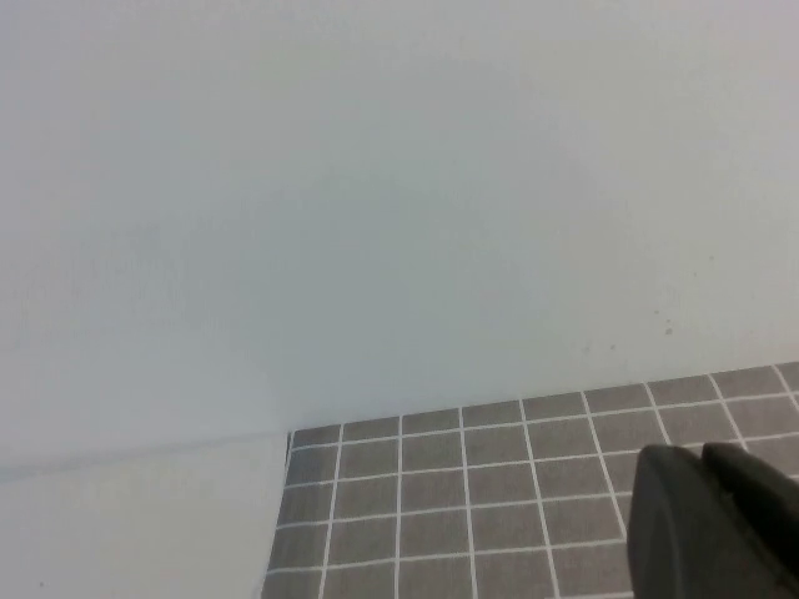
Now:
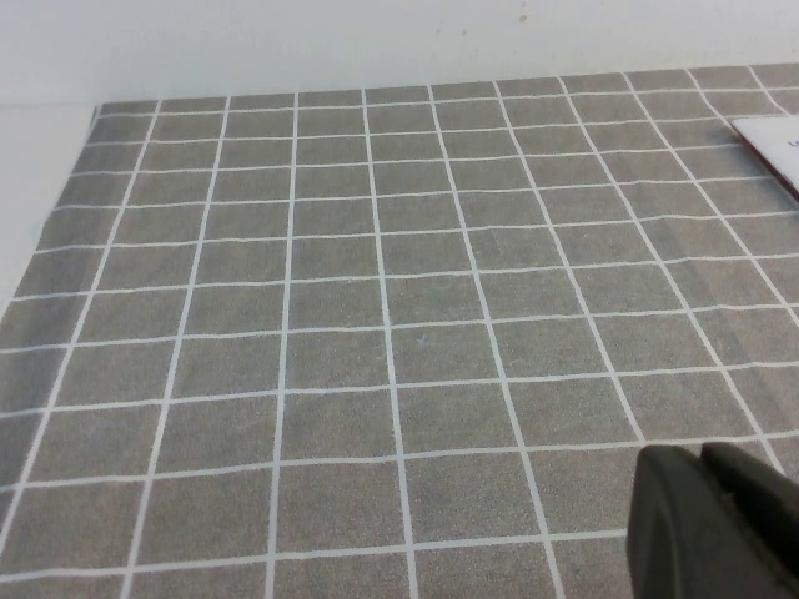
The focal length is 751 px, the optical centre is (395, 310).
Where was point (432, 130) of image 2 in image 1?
[592, 455]
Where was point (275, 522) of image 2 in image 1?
out of view
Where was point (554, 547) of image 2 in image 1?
out of view
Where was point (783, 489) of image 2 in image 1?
on the gripper
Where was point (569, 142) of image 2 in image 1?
hidden
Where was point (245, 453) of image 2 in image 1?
out of view
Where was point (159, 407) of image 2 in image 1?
out of view
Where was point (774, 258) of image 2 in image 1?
out of view
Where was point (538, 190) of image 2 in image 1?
hidden
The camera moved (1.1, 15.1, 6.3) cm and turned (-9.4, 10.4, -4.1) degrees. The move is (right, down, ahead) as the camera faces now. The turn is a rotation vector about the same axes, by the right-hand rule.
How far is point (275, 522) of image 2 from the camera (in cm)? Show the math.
In image 1: out of view, so can't triangulate
Depth by eye ≈ 28.7 cm
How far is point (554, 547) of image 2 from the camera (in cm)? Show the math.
In image 1: out of view, so can't triangulate
Depth by eye ≈ 27.9 cm
